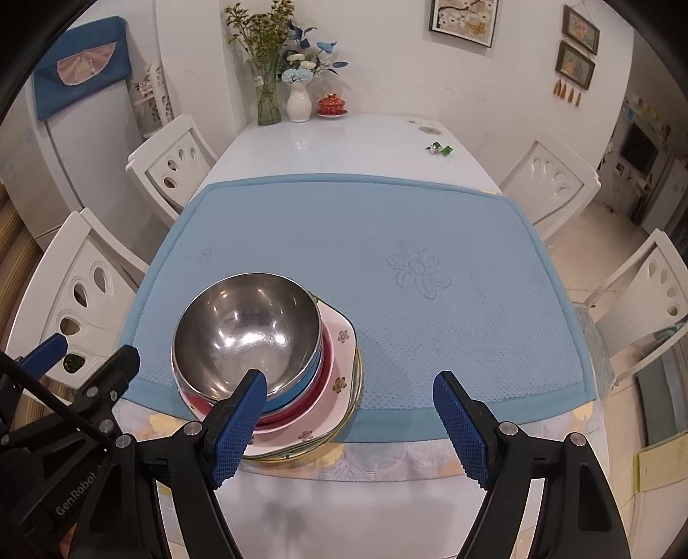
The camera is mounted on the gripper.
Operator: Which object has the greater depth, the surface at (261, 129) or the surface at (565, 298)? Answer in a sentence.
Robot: When the surface at (261, 129) and the surface at (565, 298) are compared by camera distance, the farther is the surface at (261, 129).
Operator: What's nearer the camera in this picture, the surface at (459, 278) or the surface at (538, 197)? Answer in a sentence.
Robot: Comparing how far the surface at (459, 278) and the surface at (538, 197) are from the camera, the nearer is the surface at (459, 278).
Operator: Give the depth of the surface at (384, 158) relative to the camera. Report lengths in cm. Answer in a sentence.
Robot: The estimated depth of the surface at (384, 158) from the camera is 60.9 cm.
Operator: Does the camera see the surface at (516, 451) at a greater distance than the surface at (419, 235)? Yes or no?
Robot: No
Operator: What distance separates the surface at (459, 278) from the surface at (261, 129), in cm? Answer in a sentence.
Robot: A straight line from the surface at (459, 278) to the surface at (261, 129) would be 85.5 cm long.
